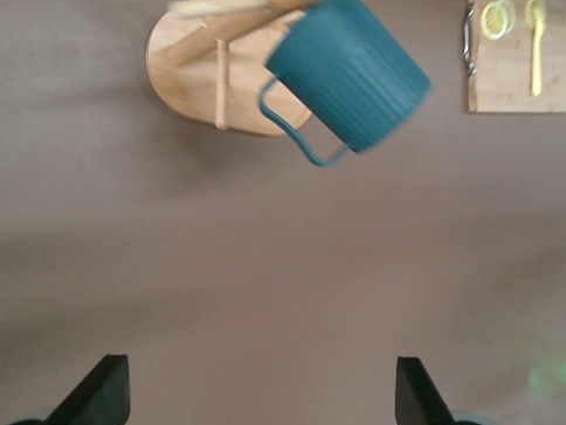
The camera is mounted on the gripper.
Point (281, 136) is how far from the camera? Approx. 56.6 cm
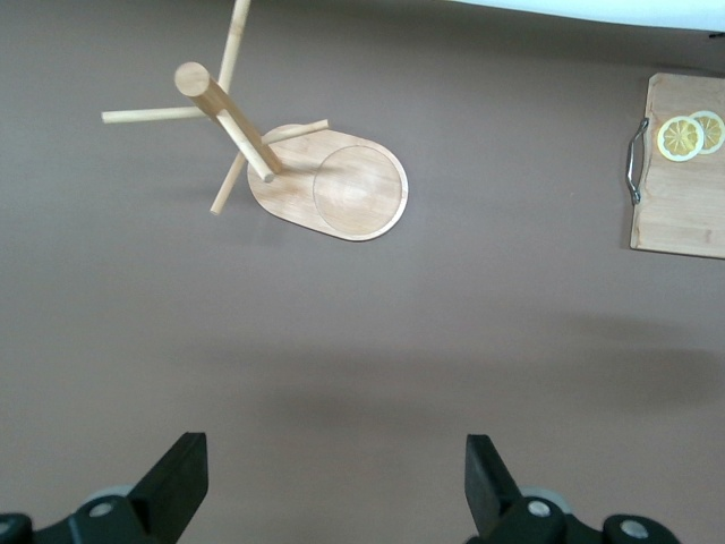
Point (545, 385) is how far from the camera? Approx. 60.9 cm
